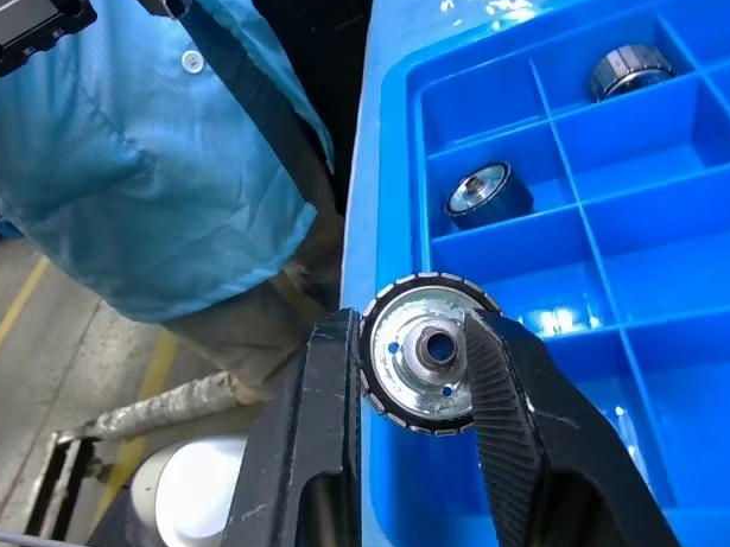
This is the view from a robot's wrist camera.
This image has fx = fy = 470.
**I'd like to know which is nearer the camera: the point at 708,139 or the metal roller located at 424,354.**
The closer one is the metal roller located at 424,354.

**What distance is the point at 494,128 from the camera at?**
Roughly 23.7 centimetres from the viewpoint.

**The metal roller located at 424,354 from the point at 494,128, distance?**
It comes to 17.0 centimetres.

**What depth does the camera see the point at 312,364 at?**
7.6 centimetres.

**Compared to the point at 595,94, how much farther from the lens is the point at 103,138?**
Estimated 16.6 centimetres.

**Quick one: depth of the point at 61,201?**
It's 39.1 centimetres away.

